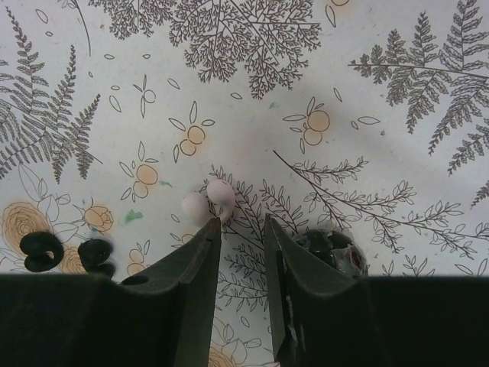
fingertips—the white earbud at (219, 190) distance? Reply in plain English. Answer: The white earbud at (219, 190) is 0.8 inches away.
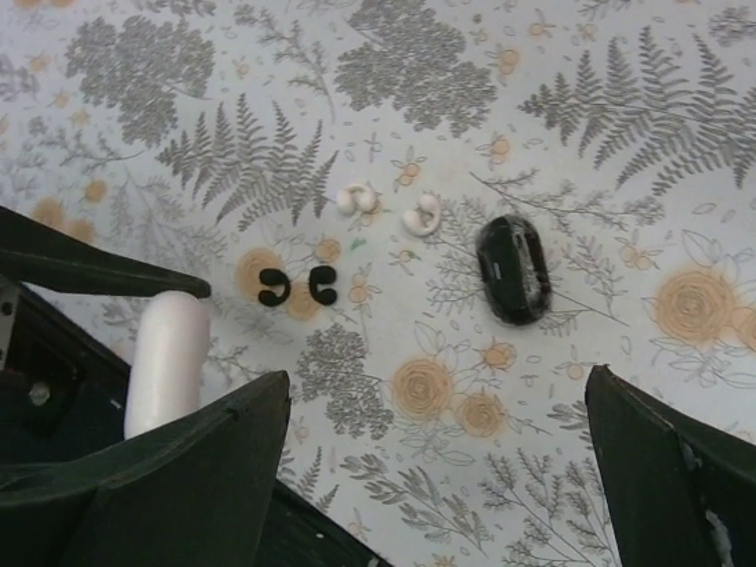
fingertips—the white earbud at (429, 203) distance? Reply in plain English. Answer: The white earbud at (429, 203) is 8.6 inches away.
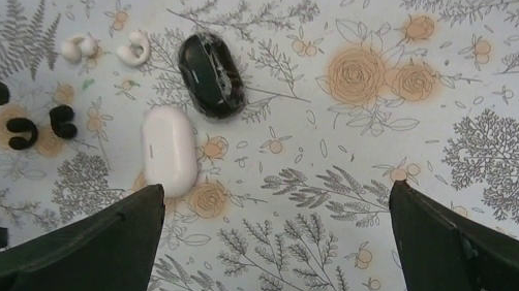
fingertips—the white charging case at (169, 139) distance? Reply in plain English. Answer: The white charging case at (169, 139) is 6.4 inches away.
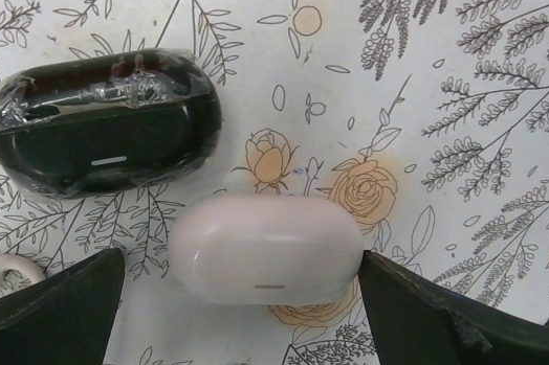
fingertips—the white charging case at (240, 249) distance? Reply in plain English. Answer: The white charging case at (240, 249) is 0.7 inches away.
